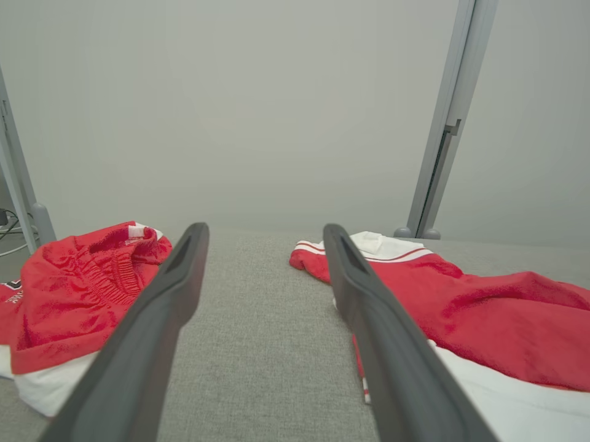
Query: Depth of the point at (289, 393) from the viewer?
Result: 21.6cm
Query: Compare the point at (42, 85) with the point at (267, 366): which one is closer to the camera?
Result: the point at (267, 366)
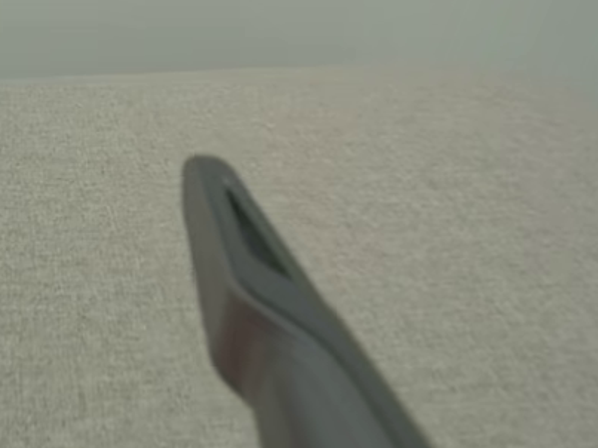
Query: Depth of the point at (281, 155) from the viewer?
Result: 33.1cm
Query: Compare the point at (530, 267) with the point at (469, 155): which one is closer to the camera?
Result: the point at (530, 267)
